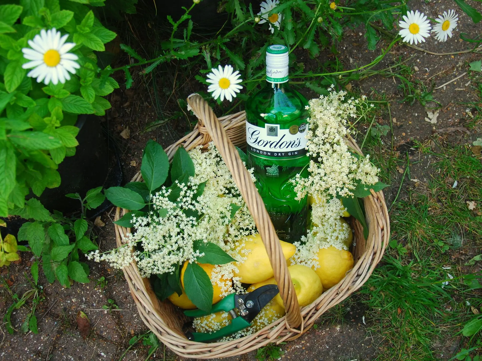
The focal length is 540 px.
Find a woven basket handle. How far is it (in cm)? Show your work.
Location: (253, 205)
Endpoints: (195, 94), (301, 321)
Span in the image = √((301 − 195)² + (321 − 94)²) = 251 px
Physical span ≈ 29.3 cm
Distance from the camera = focal length × physical span ÷ span in the image = 540 × 29.3 ÷ 251 = 63.0 cm
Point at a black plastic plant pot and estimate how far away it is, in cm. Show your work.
Location: (85, 168)
Endpoints: (63, 212), (100, 119)
Span in the image = √((100 − 63)² + (212 − 119)²) = 100 px
Physical span ≈ 15.5 cm
Distance from the camera = focal length × physical span ÷ span in the image = 540 × 15.5 ÷ 100 = 83.7 cm
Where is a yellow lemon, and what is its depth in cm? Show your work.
Location: (301, 285)
Endpoints: (249, 286), (322, 285)
Span in the image = √((322 − 249)² + (286 − 285)²) = 73 px
Physical span ≈ 9.8 cm
Distance from the camera = focal length × physical span ÷ span in the image = 540 × 9.8 ÷ 73 = 72.5 cm
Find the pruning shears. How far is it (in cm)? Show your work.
Location: (235, 310)
Endpoints: (185, 335), (279, 290)
Span in the image = √((279 − 185)² + (335 − 290)²) = 104 px
Physical span ≈ 13.9 cm
Distance from the camera = focal length × physical span ÷ span in the image = 540 × 13.9 ÷ 104 = 72.2 cm
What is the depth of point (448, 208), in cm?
97.0
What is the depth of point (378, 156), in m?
0.977
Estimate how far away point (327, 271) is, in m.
0.760
